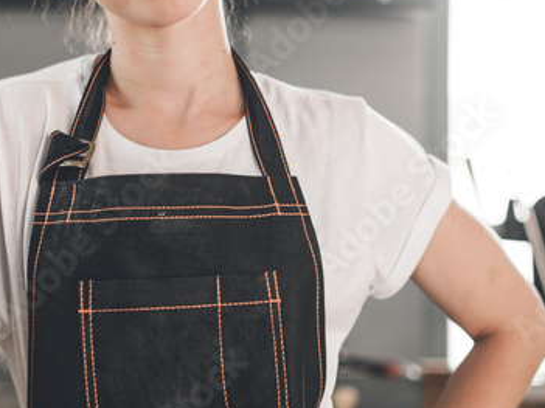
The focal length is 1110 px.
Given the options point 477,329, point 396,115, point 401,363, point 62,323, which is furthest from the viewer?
point 396,115

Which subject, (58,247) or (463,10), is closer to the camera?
(58,247)

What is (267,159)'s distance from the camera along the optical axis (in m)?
1.10

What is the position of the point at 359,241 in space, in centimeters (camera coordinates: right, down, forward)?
(9, 4, 112)

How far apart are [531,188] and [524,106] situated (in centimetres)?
21

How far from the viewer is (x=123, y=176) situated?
1.05 metres

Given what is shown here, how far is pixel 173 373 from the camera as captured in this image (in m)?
1.03

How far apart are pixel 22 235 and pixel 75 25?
0.35 metres

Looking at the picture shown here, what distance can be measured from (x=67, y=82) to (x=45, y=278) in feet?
0.69

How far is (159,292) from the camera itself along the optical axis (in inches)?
41.1

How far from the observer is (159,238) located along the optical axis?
1051mm

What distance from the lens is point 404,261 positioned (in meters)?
1.14

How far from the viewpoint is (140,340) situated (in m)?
1.03

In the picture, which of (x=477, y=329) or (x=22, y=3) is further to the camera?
(x=22, y=3)

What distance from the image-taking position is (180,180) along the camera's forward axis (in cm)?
107

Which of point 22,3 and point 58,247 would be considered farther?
point 22,3

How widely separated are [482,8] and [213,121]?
1.75m

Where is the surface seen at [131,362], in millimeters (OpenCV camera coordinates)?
(-132, 148, 1026)

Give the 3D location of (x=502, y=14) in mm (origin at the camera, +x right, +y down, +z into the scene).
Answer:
(562, -464, 2739)

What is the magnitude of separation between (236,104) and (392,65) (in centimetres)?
153

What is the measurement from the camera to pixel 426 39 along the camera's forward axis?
2669 mm

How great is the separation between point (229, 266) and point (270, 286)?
0.15 ft

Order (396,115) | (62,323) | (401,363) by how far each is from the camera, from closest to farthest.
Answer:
(62,323)
(401,363)
(396,115)
